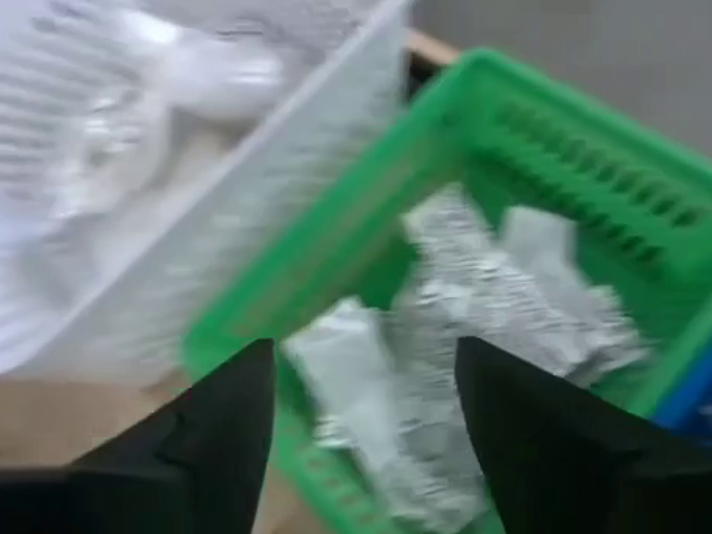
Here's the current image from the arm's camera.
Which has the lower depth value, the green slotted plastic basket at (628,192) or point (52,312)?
The green slotted plastic basket at (628,192) is closest.
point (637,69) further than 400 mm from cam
no
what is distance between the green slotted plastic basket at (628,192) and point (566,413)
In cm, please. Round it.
That's roughly 13 cm.
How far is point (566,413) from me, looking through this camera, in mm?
The camera is 71 mm from point (566,413).
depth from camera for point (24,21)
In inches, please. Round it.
About 8 in from the camera.
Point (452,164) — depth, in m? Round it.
Estimated at 0.21 m.
